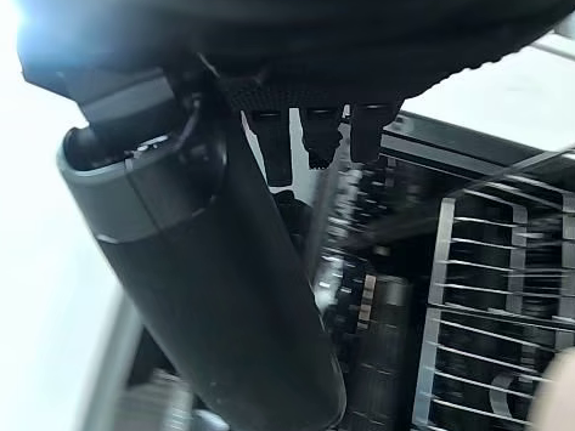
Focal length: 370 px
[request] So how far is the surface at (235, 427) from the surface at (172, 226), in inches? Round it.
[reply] About 2 in.
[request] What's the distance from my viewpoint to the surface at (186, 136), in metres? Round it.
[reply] About 0.06 m.
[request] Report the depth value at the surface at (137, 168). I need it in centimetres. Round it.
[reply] About 6 cm.
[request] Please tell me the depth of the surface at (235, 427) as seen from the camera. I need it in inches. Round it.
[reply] About 4 in.
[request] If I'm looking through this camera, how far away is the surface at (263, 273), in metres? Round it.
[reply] About 0.08 m.
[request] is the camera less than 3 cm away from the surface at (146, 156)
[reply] No.
